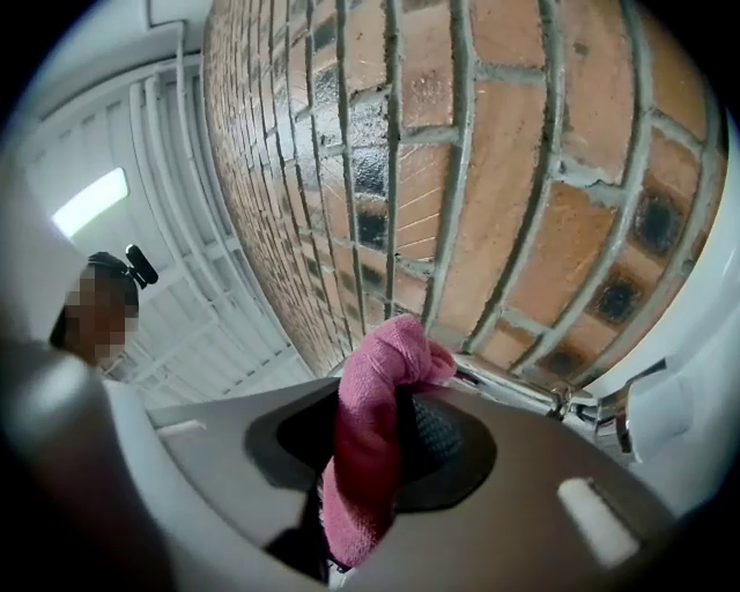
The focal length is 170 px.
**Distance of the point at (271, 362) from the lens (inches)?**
94.5 in

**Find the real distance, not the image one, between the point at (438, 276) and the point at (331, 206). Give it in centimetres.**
17.1 cm

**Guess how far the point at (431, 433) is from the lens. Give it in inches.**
2.5 in

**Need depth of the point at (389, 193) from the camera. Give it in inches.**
6.3 in

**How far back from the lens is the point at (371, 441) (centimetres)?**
7.0 cm

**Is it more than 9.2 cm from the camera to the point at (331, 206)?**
Yes

